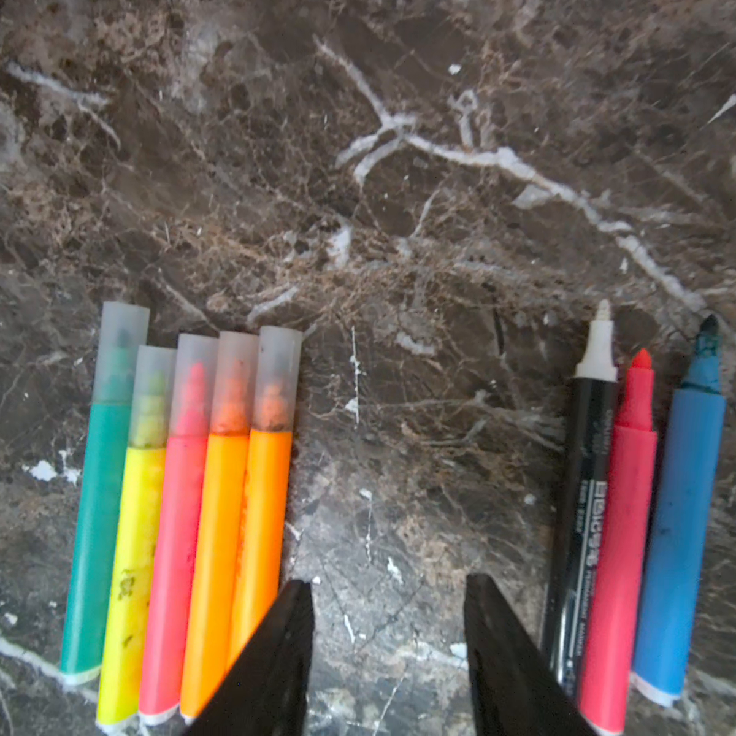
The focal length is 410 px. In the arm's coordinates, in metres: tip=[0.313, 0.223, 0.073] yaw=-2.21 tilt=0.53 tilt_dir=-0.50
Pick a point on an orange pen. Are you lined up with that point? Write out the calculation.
Orange pen: pixel (268, 461)
Spot straight below the gripper: (402, 520)
Error right in the image ≈ -0.048 m
Error up in the image ≈ 0.022 m
Image right, in the arm's axes = (cos(yaw), sin(yaw)) = (cos(-2.21), sin(-2.21)) = (-0.597, -0.803)
Image up, in the arm's axes = (-sin(yaw), cos(yaw)) = (0.803, -0.597)
Move = error right * image right + error up * image up = -0.048 * (-0.597, -0.803) + 0.022 * (0.803, -0.597) = (0.046, 0.025) m
New position = tip + move = (0.313, 0.223) + (0.046, 0.025) = (0.359, 0.248) m
Distance to move = sqrt(0.046^2 + 0.025^2) = 0.052 m
Lined up (within 0.02 m)? 0.052 >= 0.02, so no
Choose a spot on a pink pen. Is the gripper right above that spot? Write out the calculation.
Pink pen: pixel (195, 348)
Spot straight below the gripper: (402, 520)
Error right in the image ≈ -0.077 m
Error up in the image ≈ 0.060 m
Image right, in the arm's axes = (cos(yaw), sin(yaw)) = (cos(-2.21), sin(-2.21)) = (-0.597, -0.803)
Image up, in the arm's axes = (-sin(yaw), cos(yaw)) = (0.803, -0.597)
Move = error right * image right + error up * image up = -0.077 * (-0.597, -0.803) + 0.060 * (0.803, -0.597) = (0.094, 0.026) m
New position = tip + move = (0.313, 0.223) + (0.094, 0.026) = (0.407, 0.249) m
Distance to move = sqrt(0.094^2 + 0.026^2) = 0.098 m
Lined up (within 0.02 m)? 0.098 >= 0.02, so no
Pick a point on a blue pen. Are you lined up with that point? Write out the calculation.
Blue pen: pixel (698, 402)
Spot straight below the gripper: (402, 520)
Error right in the image ≈ 0.100 m
Error up in the image ≈ 0.043 m
Image right, in the arm's axes = (cos(yaw), sin(yaw)) = (cos(-2.21), sin(-2.21)) = (-0.597, -0.803)
Image up, in the arm's axes = (-sin(yaw), cos(yaw)) = (0.803, -0.597)
Move = error right * image right + error up * image up = 0.100 * (-0.597, -0.803) + 0.043 * (0.803, -0.597) = (-0.025, -0.106) m
New position = tip + move = (0.313, 0.223) + (-0.025, -0.106) = (0.288, 0.117) m
Distance to move = sqrt((-0.025)^2 + (-0.106)^2) = 0.109 m
Lined up (within 0.02 m)? 0.109 >= 0.02, so no
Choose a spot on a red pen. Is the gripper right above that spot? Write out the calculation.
Red pen: pixel (632, 451)
Spot straight below the gripper: (402, 520)
Error right in the image ≈ 0.078 m
Error up in the image ≈ 0.028 m
Image right, in the arm's axes = (cos(yaw), sin(yaw)) = (cos(-2.21), sin(-2.21)) = (-0.597, -0.803)
Image up, in the arm's axes = (-sin(yaw), cos(yaw)) = (0.803, -0.597)
Move = error right * image right + error up * image up = 0.078 * (-0.597, -0.803) + 0.028 * (0.803, -0.597) = (-0.024, -0.079) m
New position = tip + move = (0.313, 0.223) + (-0.024, -0.079) = (0.289, 0.144) m
Distance to move = sqrt((-0.024)^2 + (-0.079)^2) = 0.083 m
Lined up (within 0.02 m)? 0.083 >= 0.02, so no
